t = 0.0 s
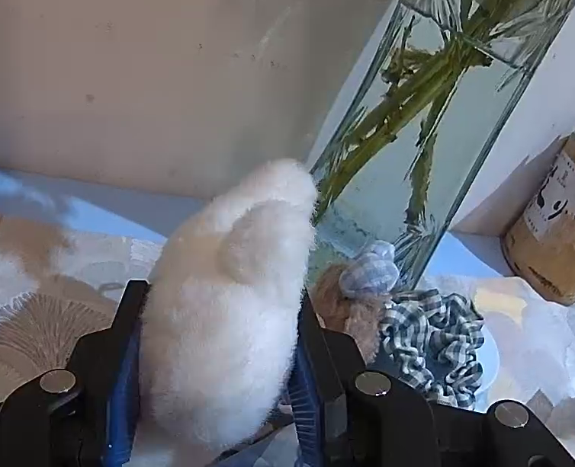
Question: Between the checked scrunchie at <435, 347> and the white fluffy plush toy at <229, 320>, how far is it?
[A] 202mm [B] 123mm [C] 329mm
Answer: [B]

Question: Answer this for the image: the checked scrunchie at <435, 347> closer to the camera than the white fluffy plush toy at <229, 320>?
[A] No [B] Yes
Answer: [A]

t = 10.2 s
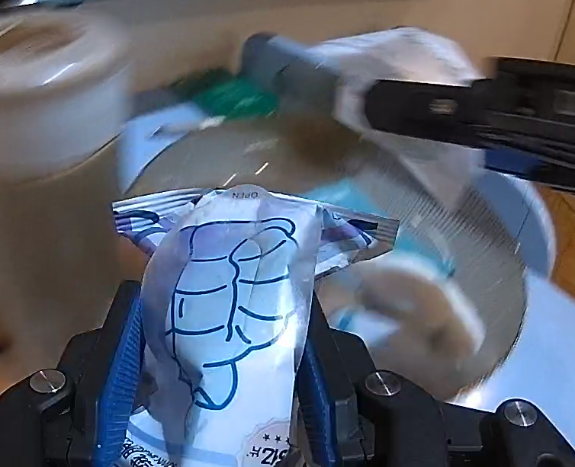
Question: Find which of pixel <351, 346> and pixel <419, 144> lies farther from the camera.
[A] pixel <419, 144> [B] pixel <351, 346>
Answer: [A]

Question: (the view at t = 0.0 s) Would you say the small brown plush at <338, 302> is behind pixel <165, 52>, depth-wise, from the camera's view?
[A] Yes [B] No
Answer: [B]

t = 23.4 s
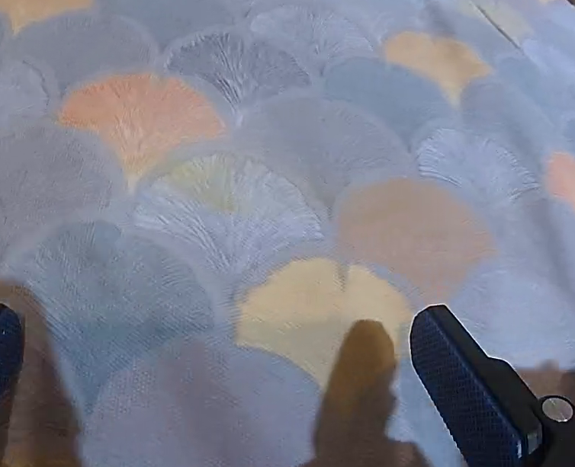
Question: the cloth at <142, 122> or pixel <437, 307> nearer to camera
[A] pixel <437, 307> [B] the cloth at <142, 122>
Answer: [A]

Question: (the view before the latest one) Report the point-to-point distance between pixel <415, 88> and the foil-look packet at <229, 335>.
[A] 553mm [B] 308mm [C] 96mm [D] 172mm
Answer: [C]

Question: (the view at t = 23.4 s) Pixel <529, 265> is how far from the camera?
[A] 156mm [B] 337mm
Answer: [A]

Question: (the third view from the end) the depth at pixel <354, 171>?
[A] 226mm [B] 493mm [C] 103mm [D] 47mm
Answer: [A]

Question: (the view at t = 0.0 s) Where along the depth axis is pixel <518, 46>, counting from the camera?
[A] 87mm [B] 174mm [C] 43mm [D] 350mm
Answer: [B]

